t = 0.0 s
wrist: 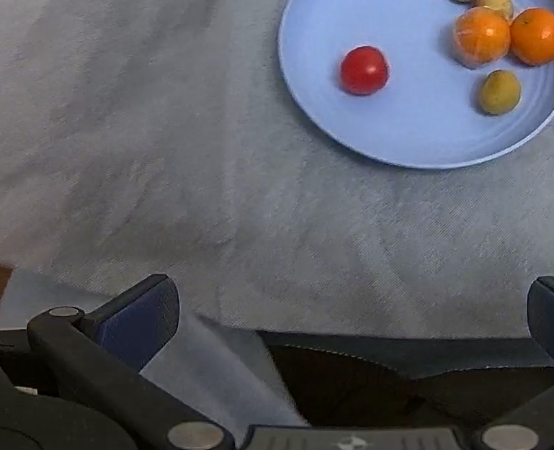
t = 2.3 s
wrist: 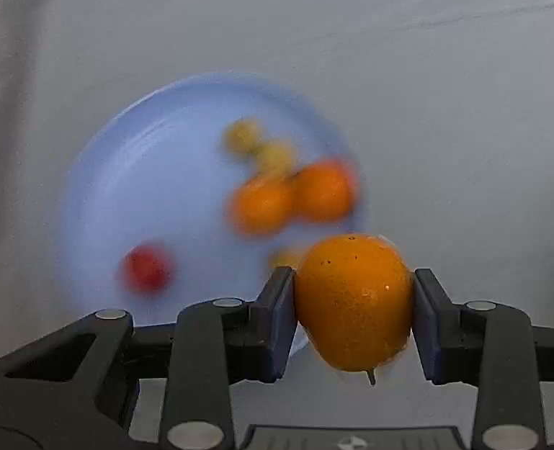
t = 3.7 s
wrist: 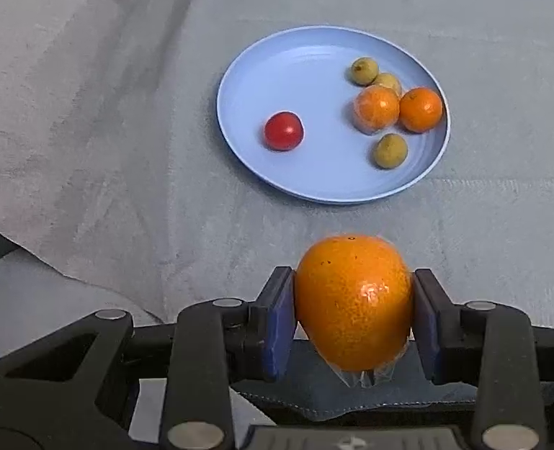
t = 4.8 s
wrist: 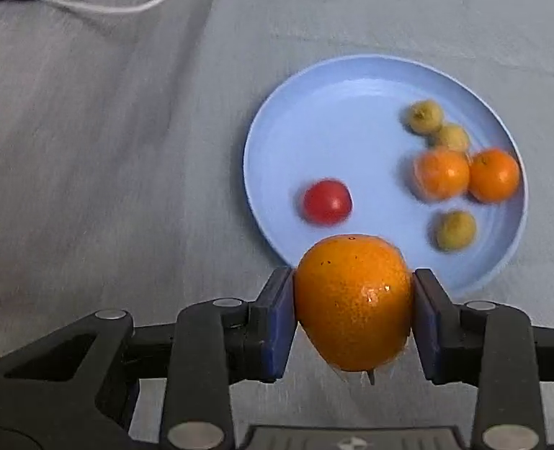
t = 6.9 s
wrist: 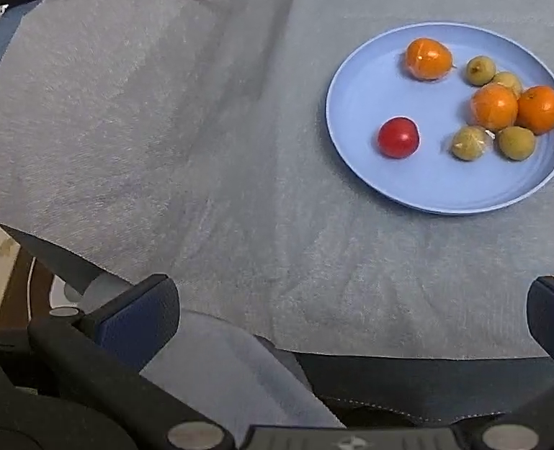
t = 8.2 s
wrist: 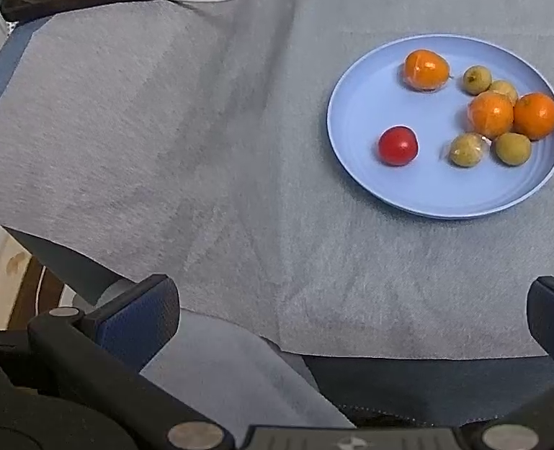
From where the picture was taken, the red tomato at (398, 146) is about 397 millimeters away.
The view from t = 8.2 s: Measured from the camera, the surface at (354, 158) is 413 millimeters away.
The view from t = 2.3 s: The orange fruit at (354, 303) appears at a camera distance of 128 millimeters.
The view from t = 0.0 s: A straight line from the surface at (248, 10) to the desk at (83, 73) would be 163 millimeters long.
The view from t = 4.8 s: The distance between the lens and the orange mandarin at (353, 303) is 128 millimeters.
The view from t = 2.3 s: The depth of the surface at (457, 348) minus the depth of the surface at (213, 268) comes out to -228 millimeters.
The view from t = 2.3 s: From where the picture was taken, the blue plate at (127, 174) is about 349 millimeters away.
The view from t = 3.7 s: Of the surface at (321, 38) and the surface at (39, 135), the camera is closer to the surface at (39, 135).
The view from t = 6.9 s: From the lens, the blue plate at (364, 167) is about 393 millimeters away.
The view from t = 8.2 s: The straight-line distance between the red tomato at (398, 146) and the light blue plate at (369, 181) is 34 millimeters.
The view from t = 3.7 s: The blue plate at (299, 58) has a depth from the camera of 474 millimeters.
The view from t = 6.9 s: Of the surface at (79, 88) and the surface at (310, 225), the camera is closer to the surface at (79, 88).
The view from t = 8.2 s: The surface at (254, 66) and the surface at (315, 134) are 76 millimeters apart.
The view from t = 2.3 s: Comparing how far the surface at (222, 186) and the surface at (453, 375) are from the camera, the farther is the surface at (222, 186).
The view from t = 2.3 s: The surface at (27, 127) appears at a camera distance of 373 millimeters.
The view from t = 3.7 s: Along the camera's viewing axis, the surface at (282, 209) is 404 millimeters out.
